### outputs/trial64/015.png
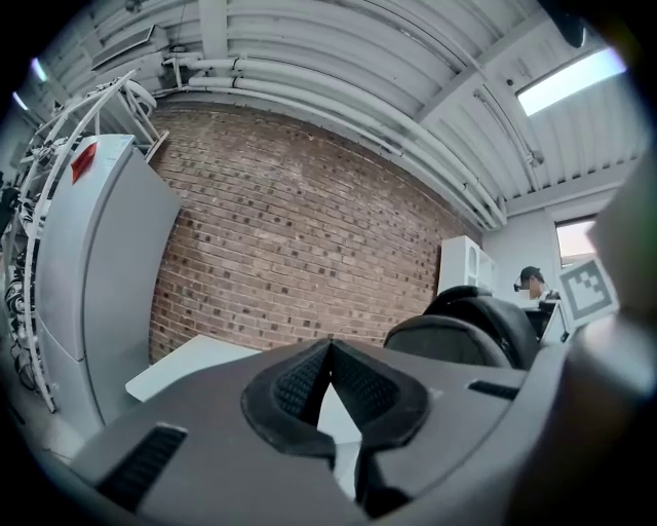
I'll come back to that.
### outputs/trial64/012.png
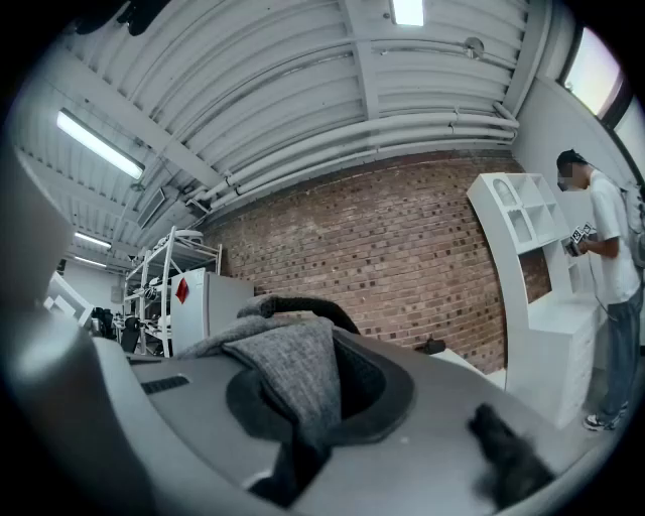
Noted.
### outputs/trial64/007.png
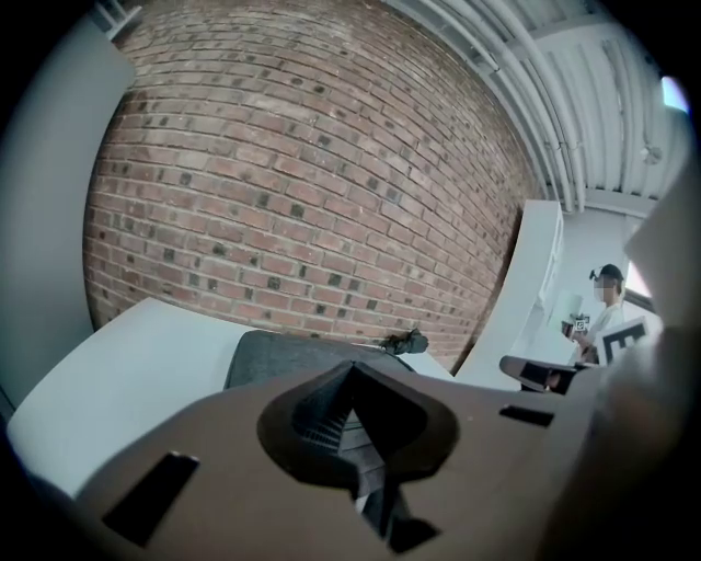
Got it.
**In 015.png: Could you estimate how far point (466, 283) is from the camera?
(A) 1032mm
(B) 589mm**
(A)

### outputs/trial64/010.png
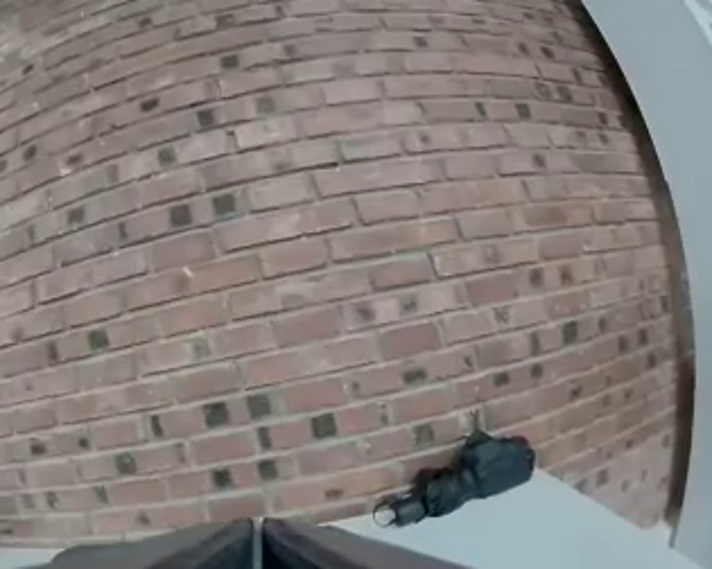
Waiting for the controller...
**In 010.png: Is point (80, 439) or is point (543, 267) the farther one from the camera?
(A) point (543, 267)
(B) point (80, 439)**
(A)

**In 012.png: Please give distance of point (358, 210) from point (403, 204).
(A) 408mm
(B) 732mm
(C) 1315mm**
(A)

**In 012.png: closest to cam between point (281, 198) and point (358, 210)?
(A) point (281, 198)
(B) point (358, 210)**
(B)

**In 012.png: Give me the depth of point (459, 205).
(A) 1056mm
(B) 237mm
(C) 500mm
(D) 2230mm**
(A)

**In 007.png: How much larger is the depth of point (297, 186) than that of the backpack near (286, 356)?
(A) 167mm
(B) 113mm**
(A)

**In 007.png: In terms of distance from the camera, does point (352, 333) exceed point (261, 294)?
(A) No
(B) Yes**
(B)

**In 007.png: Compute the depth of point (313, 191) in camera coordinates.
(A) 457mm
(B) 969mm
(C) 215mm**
(A)

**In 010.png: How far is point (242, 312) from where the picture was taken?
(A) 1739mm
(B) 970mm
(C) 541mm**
(C)

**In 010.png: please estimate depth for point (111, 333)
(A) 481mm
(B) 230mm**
(A)

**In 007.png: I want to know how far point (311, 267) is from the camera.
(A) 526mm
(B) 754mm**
(A)

